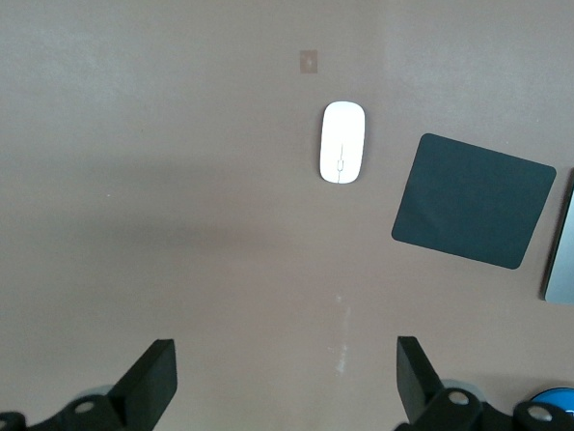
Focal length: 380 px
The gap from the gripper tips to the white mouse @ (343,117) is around 39.5 cm.
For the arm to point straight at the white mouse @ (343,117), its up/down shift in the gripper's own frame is 14.8 cm up.
